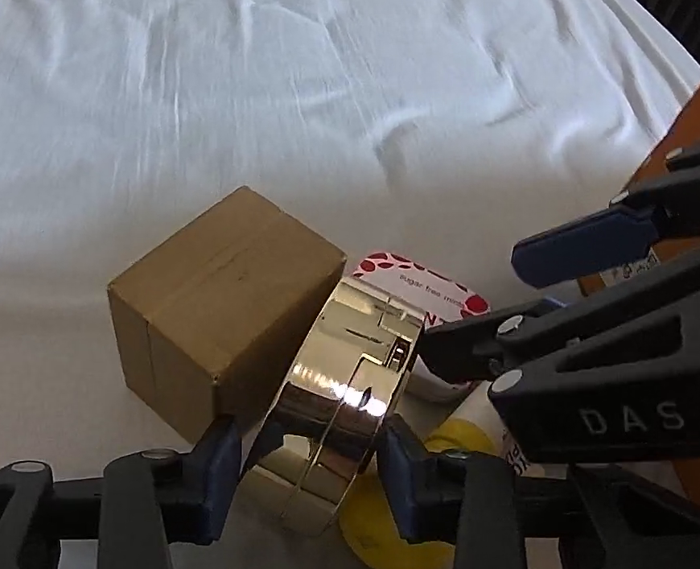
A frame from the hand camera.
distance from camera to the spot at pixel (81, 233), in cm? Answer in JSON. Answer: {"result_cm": 22.7}
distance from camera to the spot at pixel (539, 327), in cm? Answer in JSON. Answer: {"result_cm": 12.6}
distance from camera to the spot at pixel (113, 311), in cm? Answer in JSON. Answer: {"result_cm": 16.2}
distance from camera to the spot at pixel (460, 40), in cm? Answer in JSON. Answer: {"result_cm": 39.4}
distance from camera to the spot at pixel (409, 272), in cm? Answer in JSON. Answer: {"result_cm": 23.5}
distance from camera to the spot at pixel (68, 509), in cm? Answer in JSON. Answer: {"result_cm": 8.7}
